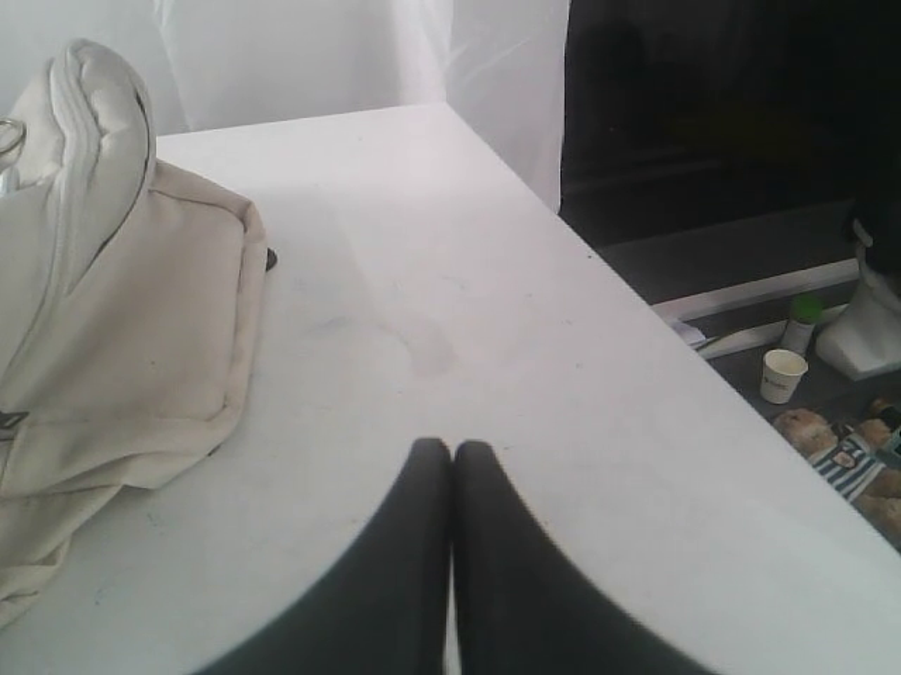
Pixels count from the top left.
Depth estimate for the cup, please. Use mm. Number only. 1280
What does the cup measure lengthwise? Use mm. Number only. 99
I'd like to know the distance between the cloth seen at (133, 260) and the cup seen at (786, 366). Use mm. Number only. 1194
